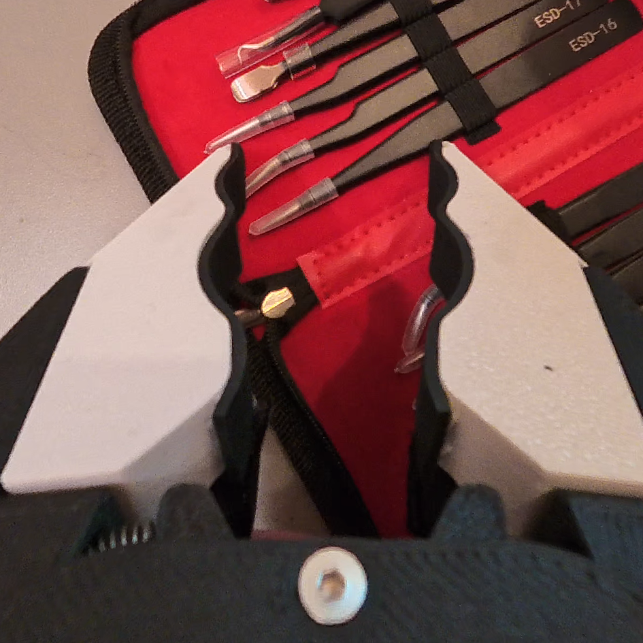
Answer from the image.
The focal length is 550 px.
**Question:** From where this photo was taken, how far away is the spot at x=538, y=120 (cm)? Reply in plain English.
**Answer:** Depth: 15 cm.

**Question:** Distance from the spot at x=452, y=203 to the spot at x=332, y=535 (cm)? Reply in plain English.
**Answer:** I'd say 10 cm.

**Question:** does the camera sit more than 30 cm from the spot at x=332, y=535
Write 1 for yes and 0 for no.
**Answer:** 0

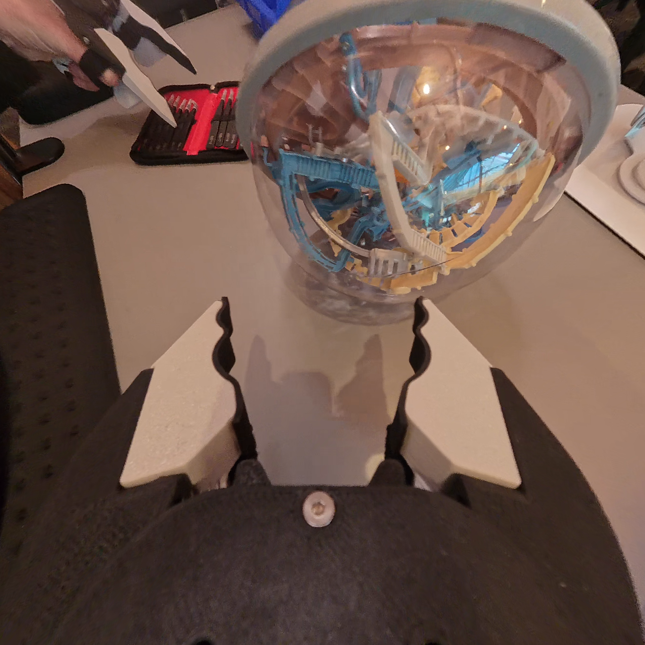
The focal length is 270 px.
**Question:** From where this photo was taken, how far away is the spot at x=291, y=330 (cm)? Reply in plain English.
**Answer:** Depth: 26 cm.

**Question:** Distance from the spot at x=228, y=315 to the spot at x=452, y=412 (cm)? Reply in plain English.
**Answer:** I'd say 10 cm.

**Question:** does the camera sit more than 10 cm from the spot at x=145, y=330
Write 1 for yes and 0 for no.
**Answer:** 1

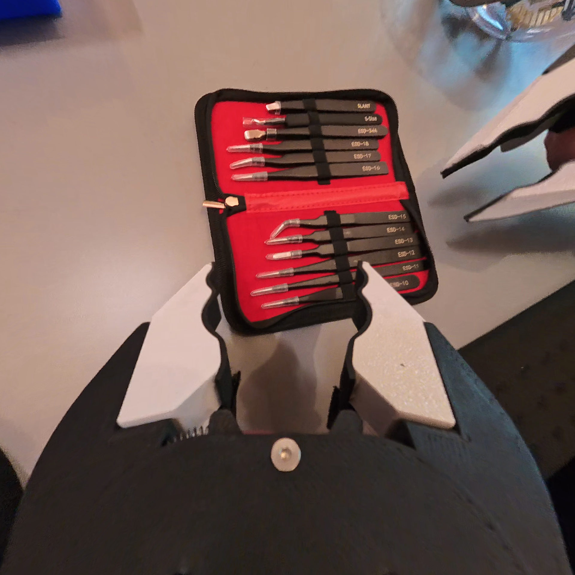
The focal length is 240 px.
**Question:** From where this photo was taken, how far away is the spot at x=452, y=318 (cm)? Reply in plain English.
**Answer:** Depth: 20 cm.

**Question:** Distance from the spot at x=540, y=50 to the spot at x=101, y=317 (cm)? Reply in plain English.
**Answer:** I'd say 51 cm.

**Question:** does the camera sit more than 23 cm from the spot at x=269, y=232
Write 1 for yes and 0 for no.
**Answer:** 0

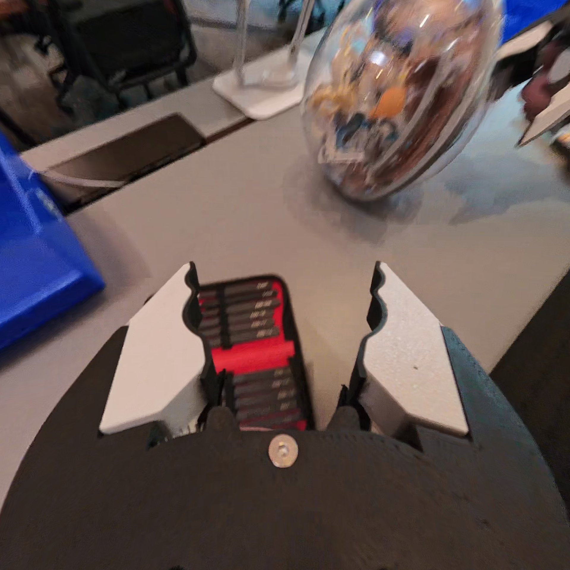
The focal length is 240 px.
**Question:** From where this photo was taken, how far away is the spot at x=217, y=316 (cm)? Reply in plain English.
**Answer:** Depth: 27 cm.

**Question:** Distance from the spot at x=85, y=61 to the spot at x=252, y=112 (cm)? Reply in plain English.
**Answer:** I'd say 106 cm.

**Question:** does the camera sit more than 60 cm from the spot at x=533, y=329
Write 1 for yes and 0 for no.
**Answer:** 0

